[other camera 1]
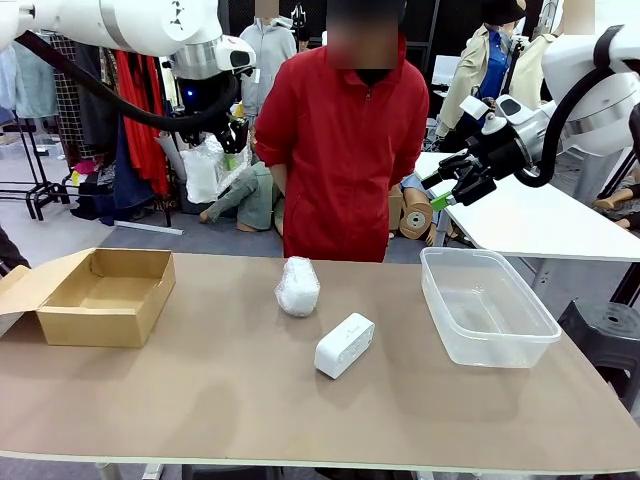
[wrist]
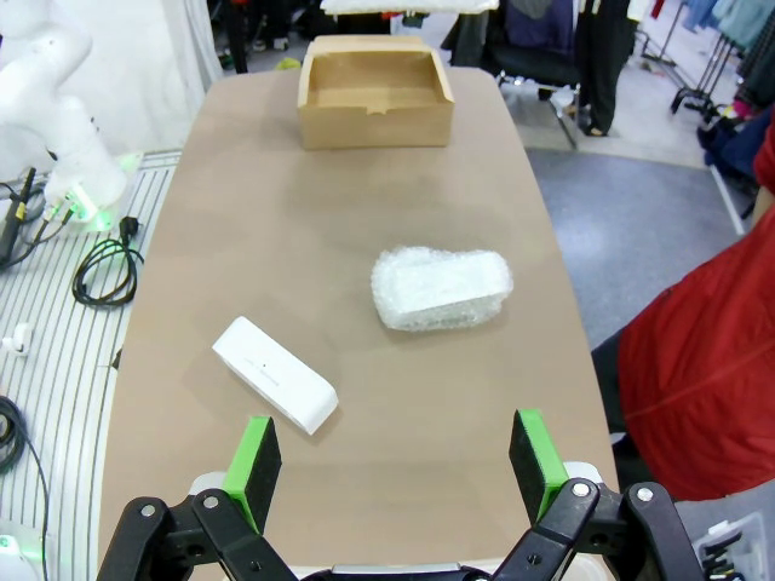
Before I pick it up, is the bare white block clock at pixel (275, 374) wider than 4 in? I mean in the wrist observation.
No

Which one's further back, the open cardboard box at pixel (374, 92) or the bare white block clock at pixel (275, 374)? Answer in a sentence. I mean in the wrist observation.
Out of the open cardboard box at pixel (374, 92) and the bare white block clock at pixel (275, 374), the one further from the camera is the open cardboard box.

